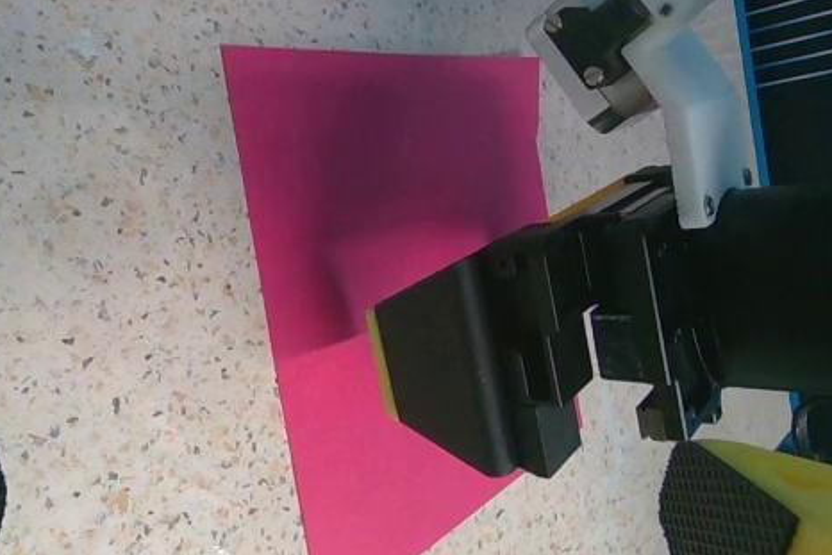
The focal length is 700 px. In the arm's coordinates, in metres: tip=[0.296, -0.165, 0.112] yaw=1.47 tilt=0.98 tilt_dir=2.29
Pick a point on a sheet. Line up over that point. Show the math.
Sheet: at (375, 179)
Going straight down, the gripper lands at: (24, 411)
Gap right in the picture ~ 0.126 m
Gap up in the picture ~ 0.077 m
Picture right, in the arm's axes = (cos(yaw), sin(yaw)) = (cos(1.47), sin(1.47)) = (0.101, 0.995)
Picture up, in the arm's axes = (-sin(yaw), cos(yaw)) = (-0.995, 0.101)
Move = gap right * picture right + gap up * picture up = 0.126 * (0.101, 0.995) + 0.077 * (-0.995, 0.101) = (-0.064, 0.133) m
New position = tip + move = (0.296, -0.165) + (-0.064, 0.133) = (0.232, -0.032) m
Distance to move = sqrt((-0.064)**2 + 0.133**2) = 0.148 m
Lined up to begin with (within 0.02 m)? 0.148 >= 0.02, so no
